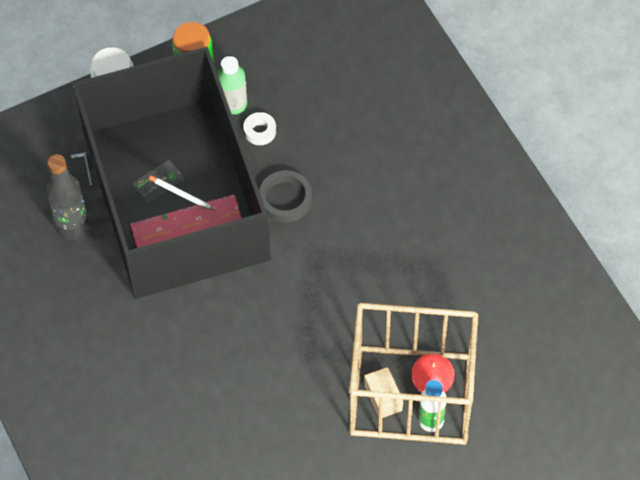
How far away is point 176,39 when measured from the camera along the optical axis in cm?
363.1

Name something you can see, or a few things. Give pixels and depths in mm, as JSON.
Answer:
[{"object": "bottle", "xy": [431, 406], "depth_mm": 3319}]

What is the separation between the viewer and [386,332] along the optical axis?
11.182ft

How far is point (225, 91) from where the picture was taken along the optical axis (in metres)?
3.665

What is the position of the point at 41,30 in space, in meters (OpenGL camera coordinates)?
(-0.708, 0.533, -4.929)

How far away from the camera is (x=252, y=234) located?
11.385 feet

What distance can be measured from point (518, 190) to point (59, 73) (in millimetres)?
1630

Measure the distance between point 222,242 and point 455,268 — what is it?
43.8cm

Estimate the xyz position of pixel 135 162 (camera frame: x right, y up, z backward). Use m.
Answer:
(-0.350, 0.147, -3.678)

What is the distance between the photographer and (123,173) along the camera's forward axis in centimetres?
366.7

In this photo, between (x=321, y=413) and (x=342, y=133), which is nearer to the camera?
(x=321, y=413)

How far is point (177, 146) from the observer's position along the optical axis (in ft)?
12.119

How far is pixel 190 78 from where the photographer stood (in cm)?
366.2

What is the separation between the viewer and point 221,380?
3.460 metres

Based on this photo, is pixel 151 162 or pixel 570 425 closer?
pixel 570 425

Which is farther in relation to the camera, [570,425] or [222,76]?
[222,76]

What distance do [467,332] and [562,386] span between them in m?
0.197

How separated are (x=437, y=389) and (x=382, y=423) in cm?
16.5
